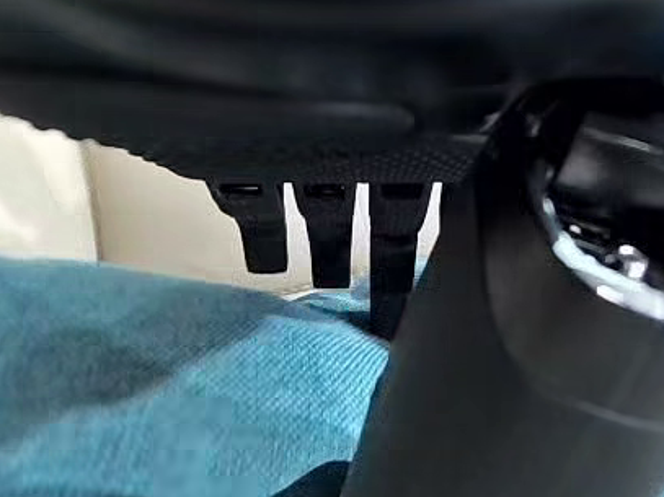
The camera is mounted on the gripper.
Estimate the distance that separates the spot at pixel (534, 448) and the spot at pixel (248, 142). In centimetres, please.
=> Approx. 6.1 centimetres.
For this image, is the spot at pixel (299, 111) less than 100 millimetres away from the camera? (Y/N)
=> Y.
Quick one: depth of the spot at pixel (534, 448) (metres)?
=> Approx. 0.073 metres.
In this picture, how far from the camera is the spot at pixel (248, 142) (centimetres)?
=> Approx. 6.8 centimetres.
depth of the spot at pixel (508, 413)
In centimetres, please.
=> Approx. 7.2 centimetres.
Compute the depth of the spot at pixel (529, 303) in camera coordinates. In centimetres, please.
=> Approx. 6.6 centimetres.
